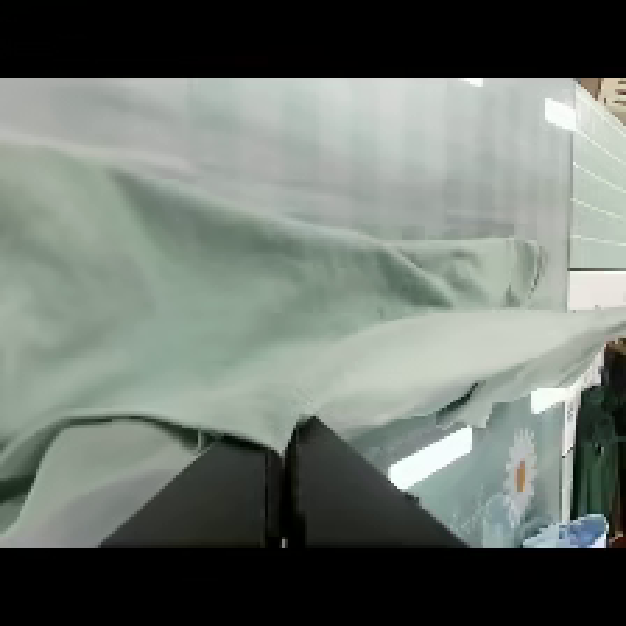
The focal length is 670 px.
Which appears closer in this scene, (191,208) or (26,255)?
(26,255)

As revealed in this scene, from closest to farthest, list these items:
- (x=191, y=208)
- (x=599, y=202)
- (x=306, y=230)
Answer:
1. (x=191, y=208)
2. (x=306, y=230)
3. (x=599, y=202)

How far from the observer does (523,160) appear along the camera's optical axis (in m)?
0.71

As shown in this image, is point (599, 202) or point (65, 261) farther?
point (599, 202)

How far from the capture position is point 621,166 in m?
1.05

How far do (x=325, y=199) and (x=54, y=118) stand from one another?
19.4 cm

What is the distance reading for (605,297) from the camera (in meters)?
0.99

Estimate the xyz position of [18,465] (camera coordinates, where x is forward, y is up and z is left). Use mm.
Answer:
(261, -55, 106)

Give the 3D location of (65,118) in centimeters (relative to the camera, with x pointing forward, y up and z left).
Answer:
(28.4, 8.7, 9.6)

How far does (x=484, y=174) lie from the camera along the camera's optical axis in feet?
2.08

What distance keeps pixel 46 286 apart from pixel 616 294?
982 millimetres

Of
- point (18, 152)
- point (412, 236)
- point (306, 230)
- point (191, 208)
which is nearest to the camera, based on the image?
point (18, 152)

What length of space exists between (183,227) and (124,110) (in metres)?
0.06

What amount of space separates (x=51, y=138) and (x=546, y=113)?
645 millimetres

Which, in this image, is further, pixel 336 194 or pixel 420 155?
pixel 420 155

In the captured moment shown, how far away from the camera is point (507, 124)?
2.210 feet

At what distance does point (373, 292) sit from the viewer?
46.3cm

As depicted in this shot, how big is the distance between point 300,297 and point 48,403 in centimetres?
17.4

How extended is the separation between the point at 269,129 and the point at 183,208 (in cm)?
9.0

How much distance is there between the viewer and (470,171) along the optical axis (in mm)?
607

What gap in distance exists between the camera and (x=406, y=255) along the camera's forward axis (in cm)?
50.2

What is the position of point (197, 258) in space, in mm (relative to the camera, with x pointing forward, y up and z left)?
(342, 33, 48)

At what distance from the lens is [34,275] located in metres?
0.27
